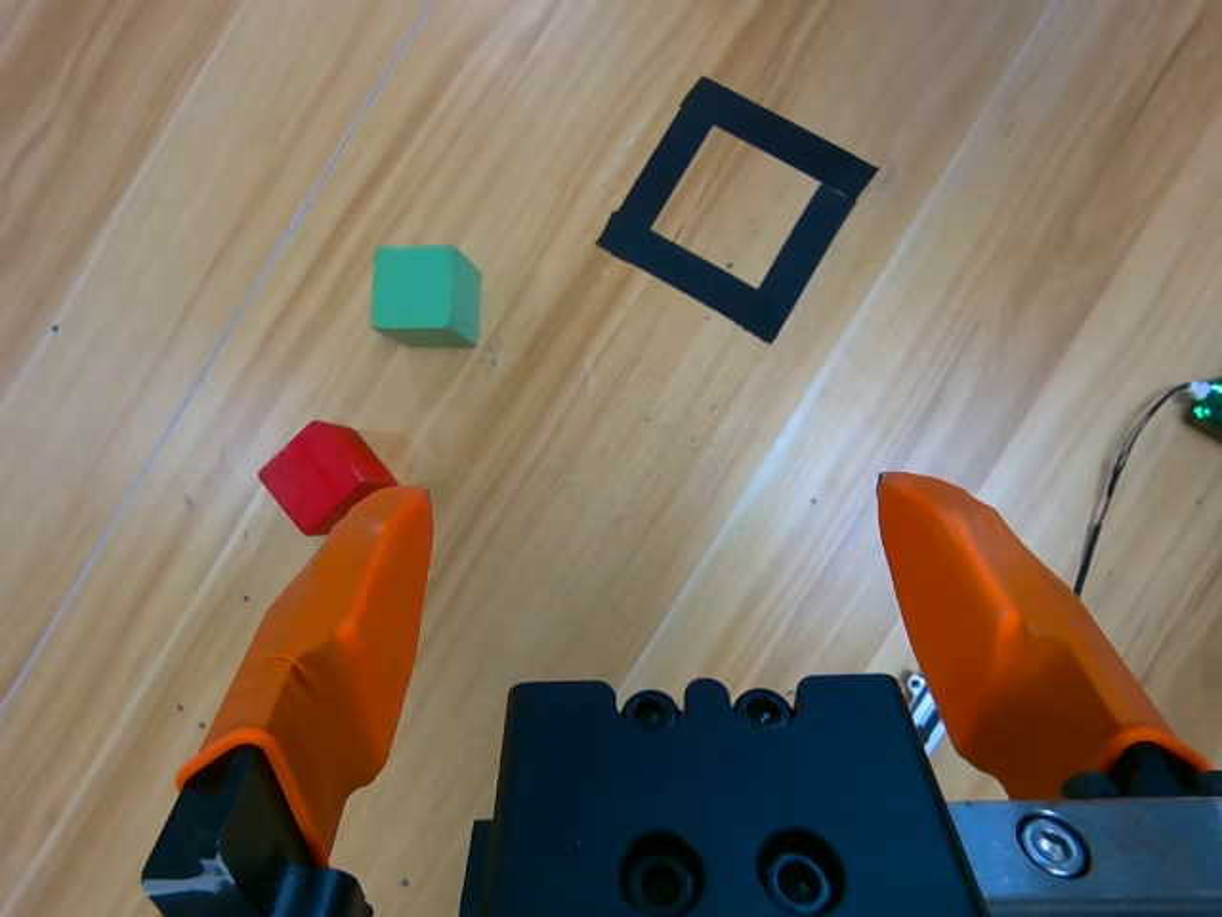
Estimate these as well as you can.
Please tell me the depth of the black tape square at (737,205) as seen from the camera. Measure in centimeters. 37.6 cm
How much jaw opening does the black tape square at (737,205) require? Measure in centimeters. 10.1 cm
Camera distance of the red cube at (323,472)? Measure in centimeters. 35.3 cm
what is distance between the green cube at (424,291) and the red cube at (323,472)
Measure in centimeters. 9.8 cm
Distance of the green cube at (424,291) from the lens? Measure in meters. 0.354 m
